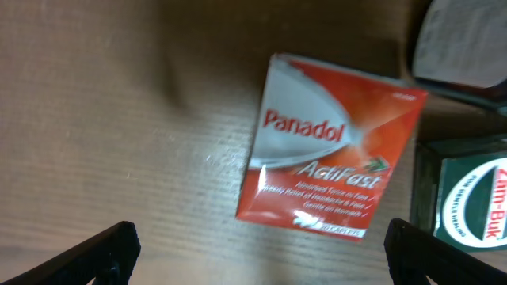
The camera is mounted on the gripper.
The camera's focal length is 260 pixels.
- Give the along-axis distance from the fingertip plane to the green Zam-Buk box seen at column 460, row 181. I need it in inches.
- It's 1.5 in.
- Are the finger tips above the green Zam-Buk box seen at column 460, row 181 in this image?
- No.
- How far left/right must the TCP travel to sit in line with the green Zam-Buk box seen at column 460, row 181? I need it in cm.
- My estimate is 10.7 cm to the right.
